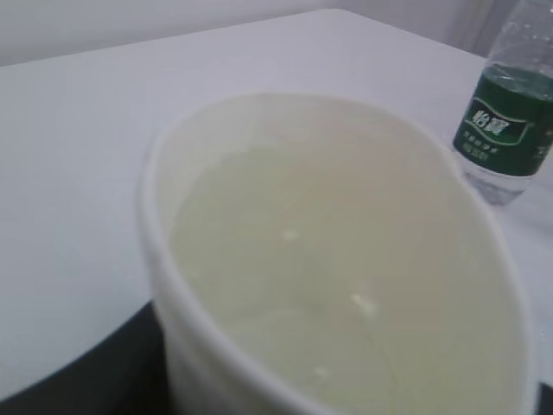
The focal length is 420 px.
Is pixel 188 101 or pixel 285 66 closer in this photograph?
pixel 188 101

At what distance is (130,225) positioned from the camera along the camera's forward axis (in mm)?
226

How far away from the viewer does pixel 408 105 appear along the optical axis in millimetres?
425

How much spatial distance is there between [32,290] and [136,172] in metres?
0.10

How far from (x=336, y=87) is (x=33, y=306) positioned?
33.5 cm

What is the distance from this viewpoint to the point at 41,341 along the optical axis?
16.8 cm

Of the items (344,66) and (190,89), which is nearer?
(190,89)

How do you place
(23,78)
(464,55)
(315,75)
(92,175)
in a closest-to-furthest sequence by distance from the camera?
1. (92,175)
2. (23,78)
3. (315,75)
4. (464,55)

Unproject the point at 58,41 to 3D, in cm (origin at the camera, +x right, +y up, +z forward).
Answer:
(-18.8, 13.1, 37.1)

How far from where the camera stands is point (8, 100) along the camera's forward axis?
0.996ft

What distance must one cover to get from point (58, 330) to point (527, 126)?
0.28m

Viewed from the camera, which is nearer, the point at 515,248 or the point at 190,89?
the point at 515,248

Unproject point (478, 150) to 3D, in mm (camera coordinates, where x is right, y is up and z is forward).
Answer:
(138, 29, 294)

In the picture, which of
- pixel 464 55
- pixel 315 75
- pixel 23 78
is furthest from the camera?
pixel 464 55

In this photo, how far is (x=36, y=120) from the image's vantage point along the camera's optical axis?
0.952 ft

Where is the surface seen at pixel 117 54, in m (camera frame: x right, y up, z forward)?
(-0.150, 0.131, 0.402)

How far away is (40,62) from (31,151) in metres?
0.14

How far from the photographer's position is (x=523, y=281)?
0.24 m

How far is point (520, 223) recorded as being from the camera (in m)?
0.29

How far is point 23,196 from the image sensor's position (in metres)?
0.23

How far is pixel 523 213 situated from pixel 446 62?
0.32 meters

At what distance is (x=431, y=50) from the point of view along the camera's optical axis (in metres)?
0.59

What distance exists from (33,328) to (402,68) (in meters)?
0.47
